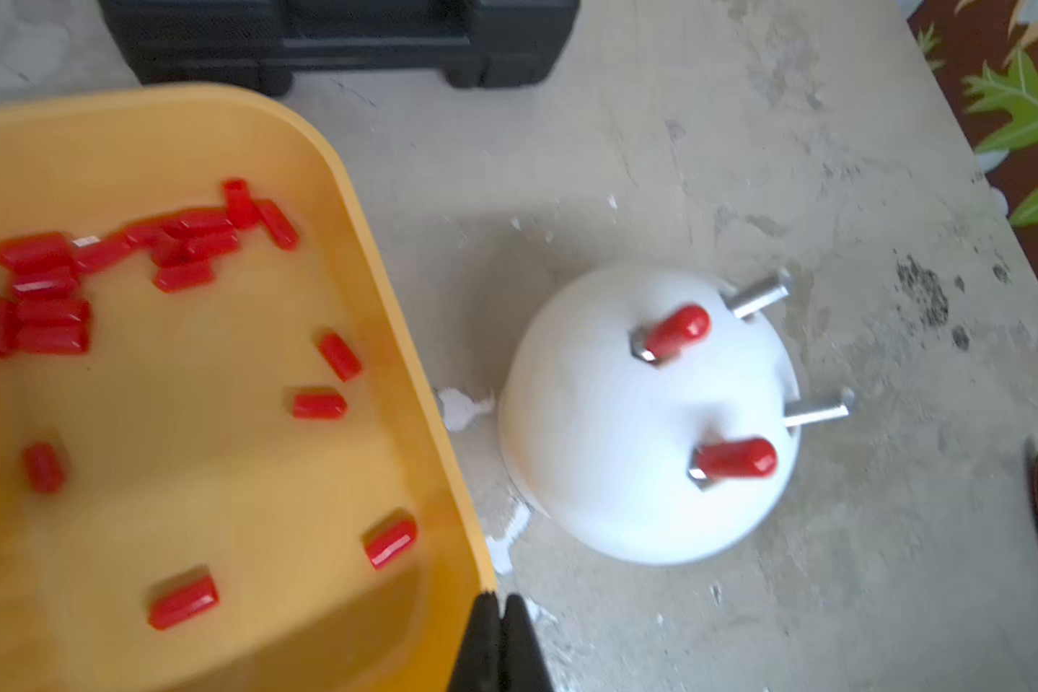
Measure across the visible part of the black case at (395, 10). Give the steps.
Actual size ~ 22.1 cm
Opposite edges: (103, 10), (577, 10)
Apparent size = 577 - 103 = 474 px
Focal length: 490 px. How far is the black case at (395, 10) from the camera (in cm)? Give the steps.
Distance from the camera = focal length * actual size / apparent size = 490 * 22.1 / 474 = 22.8 cm
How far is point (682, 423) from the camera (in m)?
0.156
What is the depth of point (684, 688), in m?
0.249
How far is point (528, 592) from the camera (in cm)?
23.8
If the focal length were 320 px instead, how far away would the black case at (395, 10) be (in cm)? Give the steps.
Distance from the camera = focal length * actual size / apparent size = 320 * 22.1 / 474 = 14.9 cm
